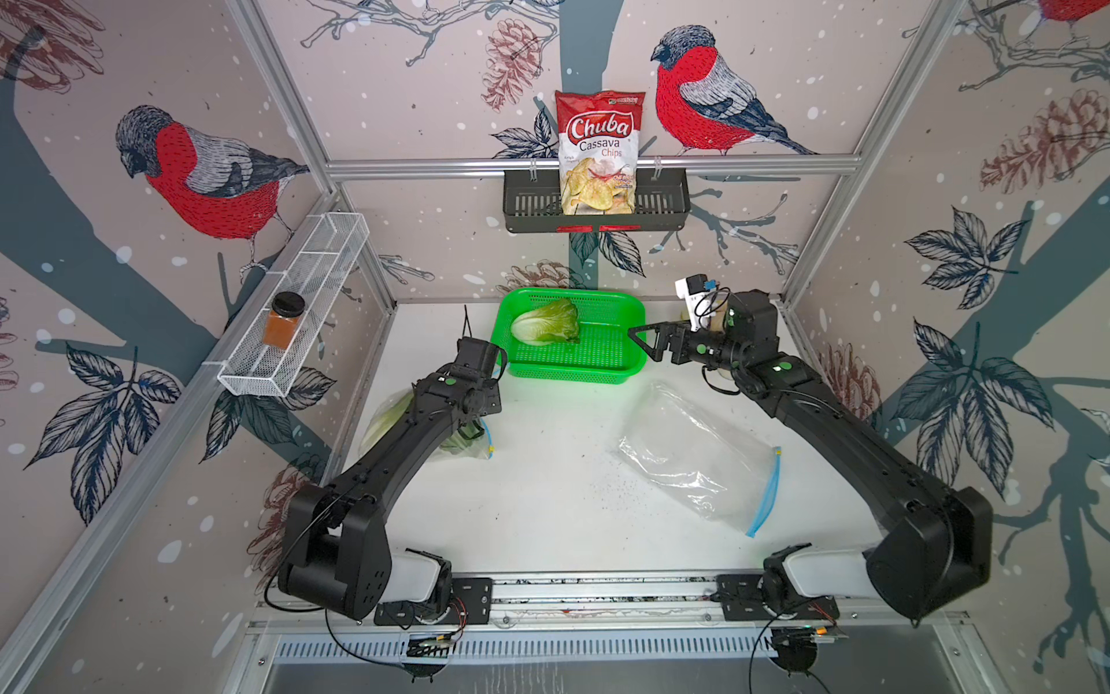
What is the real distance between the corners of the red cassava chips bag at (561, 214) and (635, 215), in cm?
16.0
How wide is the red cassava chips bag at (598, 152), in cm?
16.8
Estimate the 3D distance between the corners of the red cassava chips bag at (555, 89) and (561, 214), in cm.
24.6
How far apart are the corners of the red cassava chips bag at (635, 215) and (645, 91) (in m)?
0.25
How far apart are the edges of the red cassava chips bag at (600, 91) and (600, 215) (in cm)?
24.8
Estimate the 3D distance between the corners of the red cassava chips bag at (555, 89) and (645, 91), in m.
0.18
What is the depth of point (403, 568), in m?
0.55
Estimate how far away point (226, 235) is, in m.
0.71
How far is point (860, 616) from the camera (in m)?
0.73
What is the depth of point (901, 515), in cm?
42.3
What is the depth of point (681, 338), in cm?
66.6
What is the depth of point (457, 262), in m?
1.20
